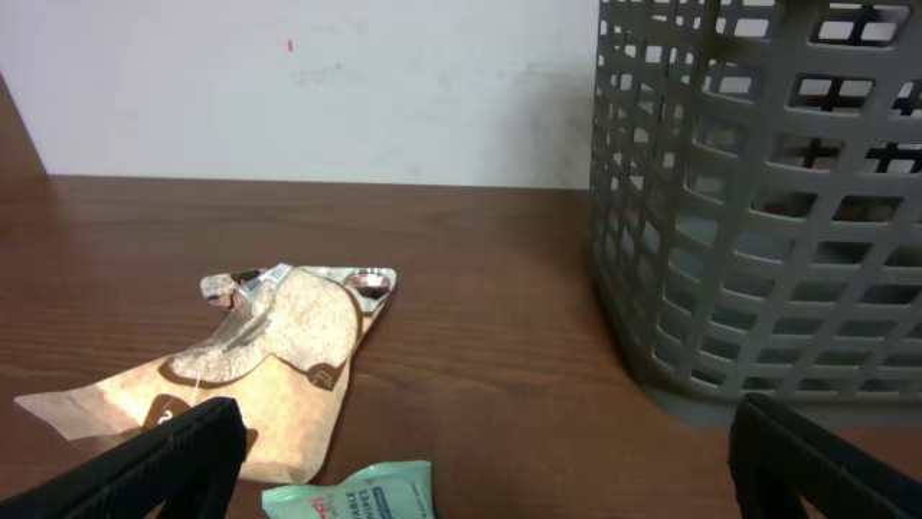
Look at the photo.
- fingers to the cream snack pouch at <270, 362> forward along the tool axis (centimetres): 17.7
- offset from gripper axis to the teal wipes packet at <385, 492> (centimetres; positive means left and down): +3.8, +12.8
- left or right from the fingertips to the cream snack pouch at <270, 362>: left
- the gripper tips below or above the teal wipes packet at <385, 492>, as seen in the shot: above
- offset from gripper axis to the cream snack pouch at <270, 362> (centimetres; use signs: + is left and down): +12.8, +12.4
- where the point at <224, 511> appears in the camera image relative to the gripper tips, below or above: below
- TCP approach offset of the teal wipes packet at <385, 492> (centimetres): 8.3
